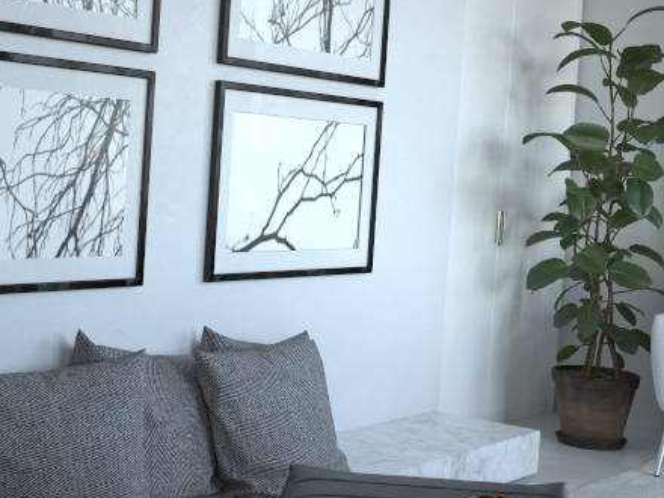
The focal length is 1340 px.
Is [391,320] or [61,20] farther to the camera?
[391,320]

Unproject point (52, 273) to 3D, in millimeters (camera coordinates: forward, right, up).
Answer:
(2987, -631, -56)

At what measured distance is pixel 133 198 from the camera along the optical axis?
319 centimetres

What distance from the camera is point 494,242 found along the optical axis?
503 cm

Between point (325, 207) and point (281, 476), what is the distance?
0.95 m

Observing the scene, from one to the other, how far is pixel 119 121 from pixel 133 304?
452 millimetres

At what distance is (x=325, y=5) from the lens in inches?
149

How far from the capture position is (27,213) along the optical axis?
9.54ft

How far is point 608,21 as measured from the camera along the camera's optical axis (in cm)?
543

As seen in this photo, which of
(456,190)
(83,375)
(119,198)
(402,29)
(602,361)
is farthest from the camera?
(602,361)

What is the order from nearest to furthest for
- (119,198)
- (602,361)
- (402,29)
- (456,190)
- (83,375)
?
(83,375) < (119,198) < (402,29) < (456,190) < (602,361)

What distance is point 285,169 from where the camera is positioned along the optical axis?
369 centimetres

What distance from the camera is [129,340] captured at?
324 centimetres

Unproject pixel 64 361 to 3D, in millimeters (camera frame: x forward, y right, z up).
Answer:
(3066, -619, -260)

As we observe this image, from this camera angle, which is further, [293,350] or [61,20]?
[293,350]

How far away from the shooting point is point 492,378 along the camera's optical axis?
5122 mm

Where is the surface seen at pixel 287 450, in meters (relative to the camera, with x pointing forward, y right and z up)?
(3.22, -0.11, -0.48)

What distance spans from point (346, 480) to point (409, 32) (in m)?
2.02

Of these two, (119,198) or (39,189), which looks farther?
(119,198)

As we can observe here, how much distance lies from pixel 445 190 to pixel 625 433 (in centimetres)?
138

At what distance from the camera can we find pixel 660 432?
17.4 feet

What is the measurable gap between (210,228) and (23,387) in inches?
31.6

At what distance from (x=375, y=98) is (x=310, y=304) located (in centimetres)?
67
